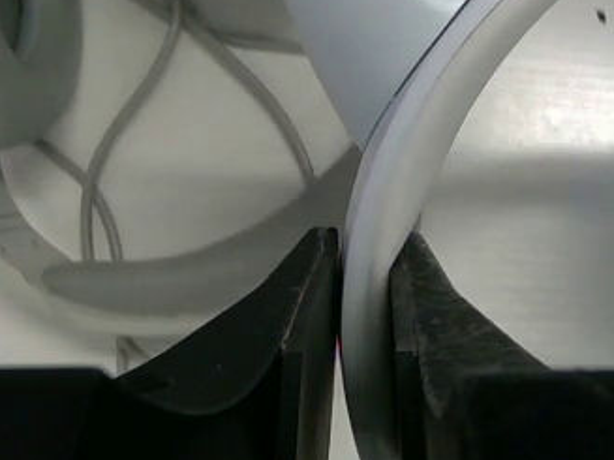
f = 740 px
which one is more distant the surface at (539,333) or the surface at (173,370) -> The surface at (539,333).
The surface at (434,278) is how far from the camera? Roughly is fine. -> 11 centimetres.
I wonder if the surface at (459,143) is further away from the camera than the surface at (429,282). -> Yes.
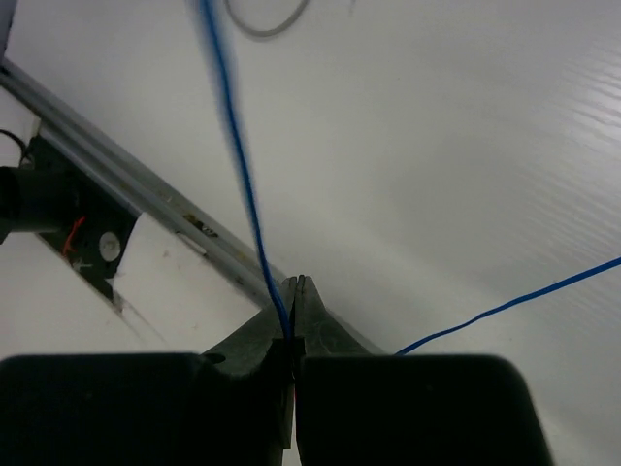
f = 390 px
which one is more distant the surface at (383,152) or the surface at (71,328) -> The surface at (71,328).
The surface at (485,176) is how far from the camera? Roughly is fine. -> 22 centimetres.
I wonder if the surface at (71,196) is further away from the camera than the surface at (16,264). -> No.
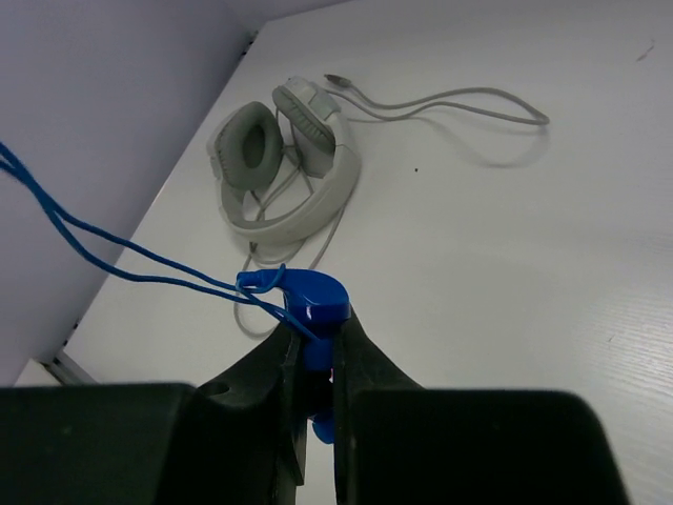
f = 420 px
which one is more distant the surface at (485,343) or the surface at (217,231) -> The surface at (217,231).
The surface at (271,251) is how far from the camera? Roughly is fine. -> 50 centimetres.
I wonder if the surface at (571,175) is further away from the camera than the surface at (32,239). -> No.
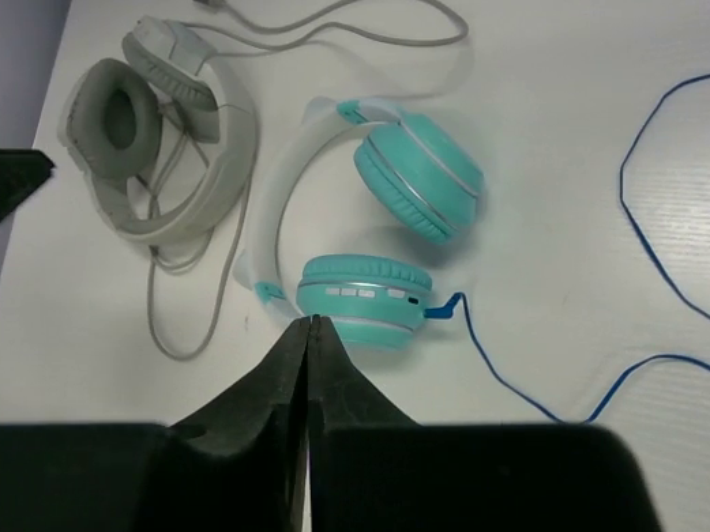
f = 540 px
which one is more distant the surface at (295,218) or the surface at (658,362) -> The surface at (295,218).
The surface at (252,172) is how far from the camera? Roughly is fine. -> 48 centimetres.
